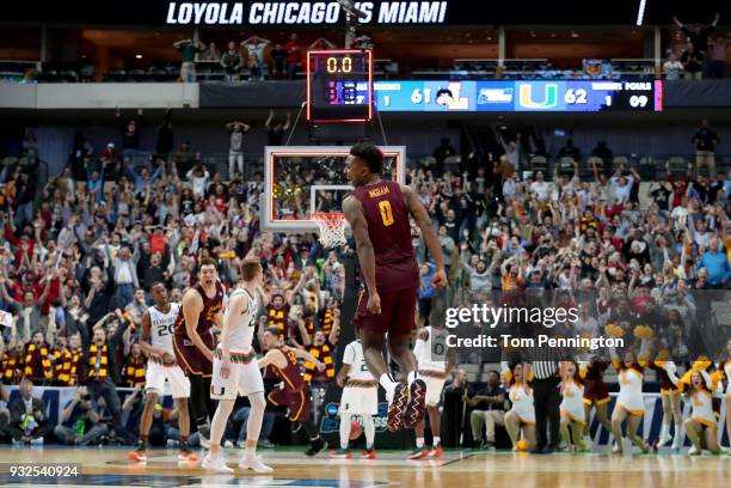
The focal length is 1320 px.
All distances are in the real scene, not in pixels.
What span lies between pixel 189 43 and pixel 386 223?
2855 centimetres

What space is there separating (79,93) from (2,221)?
22.2 ft

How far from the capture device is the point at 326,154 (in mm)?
20688

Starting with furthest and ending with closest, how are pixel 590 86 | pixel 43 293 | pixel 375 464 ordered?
1. pixel 590 86
2. pixel 43 293
3. pixel 375 464

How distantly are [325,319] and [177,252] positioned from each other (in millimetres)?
5361

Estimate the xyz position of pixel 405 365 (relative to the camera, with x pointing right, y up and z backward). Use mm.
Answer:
(338, -1024, -11125)

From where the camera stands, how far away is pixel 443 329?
71.7 ft

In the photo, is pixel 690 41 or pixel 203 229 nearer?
pixel 203 229

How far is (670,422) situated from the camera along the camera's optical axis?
2177 centimetres

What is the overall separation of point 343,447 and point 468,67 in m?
18.8

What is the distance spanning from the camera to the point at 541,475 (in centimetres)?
1459

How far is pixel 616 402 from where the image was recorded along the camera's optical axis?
2142 cm

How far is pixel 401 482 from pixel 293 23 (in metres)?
26.5

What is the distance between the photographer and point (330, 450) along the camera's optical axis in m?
21.2

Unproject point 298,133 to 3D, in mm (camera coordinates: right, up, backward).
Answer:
(-2026, 3317, -39531)

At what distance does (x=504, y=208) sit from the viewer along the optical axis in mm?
31219

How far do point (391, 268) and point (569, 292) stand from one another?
37.8ft

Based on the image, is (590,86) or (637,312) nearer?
(637,312)

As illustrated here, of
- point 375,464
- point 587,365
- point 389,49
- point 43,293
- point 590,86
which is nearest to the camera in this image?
point 375,464

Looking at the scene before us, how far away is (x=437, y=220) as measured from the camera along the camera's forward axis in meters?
29.5

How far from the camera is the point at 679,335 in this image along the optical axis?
21.8 meters

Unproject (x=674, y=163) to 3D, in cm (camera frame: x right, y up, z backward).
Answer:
(805, 210, -3434)
